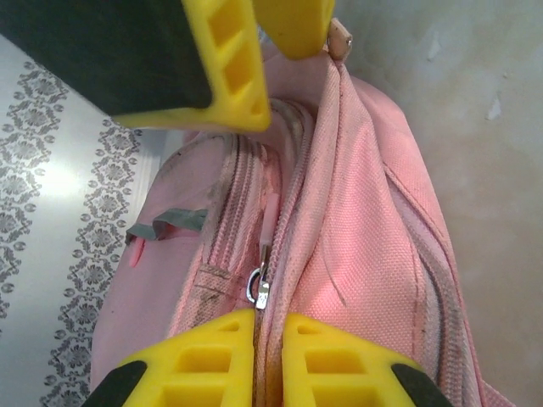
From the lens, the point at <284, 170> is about 114 mm away.
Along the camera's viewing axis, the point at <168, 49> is 55 mm out.
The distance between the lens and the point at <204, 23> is 54 mm.
